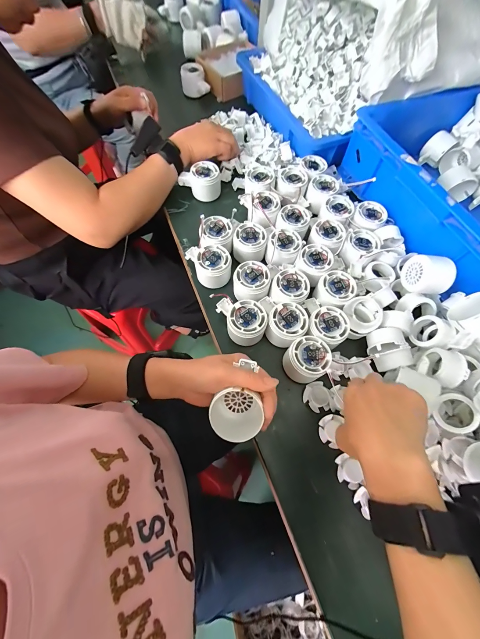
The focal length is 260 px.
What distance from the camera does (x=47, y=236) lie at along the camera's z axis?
1.687 feet

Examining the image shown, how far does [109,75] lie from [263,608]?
5.624 ft

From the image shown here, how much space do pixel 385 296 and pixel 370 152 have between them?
0.954ft

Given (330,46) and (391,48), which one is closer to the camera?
(391,48)

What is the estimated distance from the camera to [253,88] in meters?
0.600

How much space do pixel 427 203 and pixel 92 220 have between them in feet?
1.754

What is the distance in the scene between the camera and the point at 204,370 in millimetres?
279

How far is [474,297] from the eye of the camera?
35.8 centimetres

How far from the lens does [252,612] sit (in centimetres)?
71.9

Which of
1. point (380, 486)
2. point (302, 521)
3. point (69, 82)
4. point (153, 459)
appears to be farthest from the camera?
point (69, 82)

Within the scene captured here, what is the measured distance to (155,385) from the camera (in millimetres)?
303

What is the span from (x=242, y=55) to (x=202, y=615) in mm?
1148

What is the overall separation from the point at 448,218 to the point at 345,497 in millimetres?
420

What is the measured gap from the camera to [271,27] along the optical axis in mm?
607

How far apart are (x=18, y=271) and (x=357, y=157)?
77.1cm

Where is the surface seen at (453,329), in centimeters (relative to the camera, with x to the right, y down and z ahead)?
(30.1, 1.4, 36.0)

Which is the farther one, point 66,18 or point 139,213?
point 66,18

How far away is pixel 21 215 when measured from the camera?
461mm

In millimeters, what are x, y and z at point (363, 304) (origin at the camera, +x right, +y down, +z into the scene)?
(199, -24, 412)

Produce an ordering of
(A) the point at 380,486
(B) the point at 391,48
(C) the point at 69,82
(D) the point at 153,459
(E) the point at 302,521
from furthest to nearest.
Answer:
(C) the point at 69,82
(B) the point at 391,48
(E) the point at 302,521
(D) the point at 153,459
(A) the point at 380,486

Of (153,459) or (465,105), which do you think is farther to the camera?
(465,105)

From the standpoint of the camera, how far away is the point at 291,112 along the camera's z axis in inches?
21.24

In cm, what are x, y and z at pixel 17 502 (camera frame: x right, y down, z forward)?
(-13.2, 10.9, 15.2)
